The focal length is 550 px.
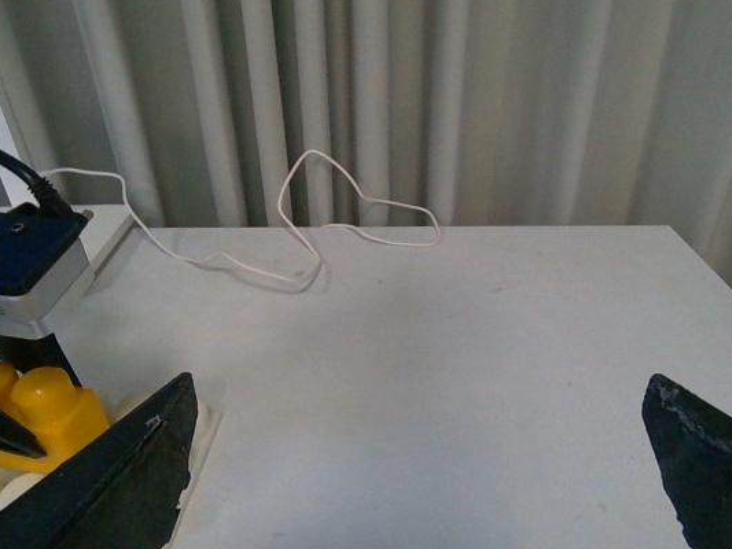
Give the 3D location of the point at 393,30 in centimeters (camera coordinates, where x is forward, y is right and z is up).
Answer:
(50.8, 2.6, 22.9)

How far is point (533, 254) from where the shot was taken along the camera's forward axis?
0.526 meters

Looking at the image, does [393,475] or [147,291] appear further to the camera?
[147,291]

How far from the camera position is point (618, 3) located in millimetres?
497

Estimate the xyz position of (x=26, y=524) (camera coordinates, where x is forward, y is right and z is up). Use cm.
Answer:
(6.3, -3.9, -2.9)

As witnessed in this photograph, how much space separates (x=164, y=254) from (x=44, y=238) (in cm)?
28.8

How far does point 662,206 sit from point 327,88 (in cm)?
39.2

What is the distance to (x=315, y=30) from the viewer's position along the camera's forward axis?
1.607 ft

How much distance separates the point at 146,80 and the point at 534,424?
1.593ft

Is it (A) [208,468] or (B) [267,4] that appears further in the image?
(B) [267,4]

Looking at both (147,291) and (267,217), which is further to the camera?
(267,217)

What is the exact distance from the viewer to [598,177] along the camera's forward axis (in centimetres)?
59.6

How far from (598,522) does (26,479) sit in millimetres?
297

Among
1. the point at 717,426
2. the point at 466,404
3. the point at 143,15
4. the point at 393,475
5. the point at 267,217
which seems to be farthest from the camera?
the point at 267,217

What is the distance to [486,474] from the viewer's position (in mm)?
316

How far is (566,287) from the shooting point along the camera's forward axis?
1.561ft

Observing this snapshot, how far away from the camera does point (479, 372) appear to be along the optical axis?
387 millimetres

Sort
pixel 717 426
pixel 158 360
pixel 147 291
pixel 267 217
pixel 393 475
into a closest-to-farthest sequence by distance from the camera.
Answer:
pixel 717 426 → pixel 393 475 → pixel 158 360 → pixel 147 291 → pixel 267 217

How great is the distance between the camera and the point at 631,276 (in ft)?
1.609

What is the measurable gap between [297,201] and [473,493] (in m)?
0.374

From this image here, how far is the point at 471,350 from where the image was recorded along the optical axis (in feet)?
1.334

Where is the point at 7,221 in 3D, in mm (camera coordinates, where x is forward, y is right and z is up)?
(257, -170, 25)

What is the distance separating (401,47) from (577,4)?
0.544 ft
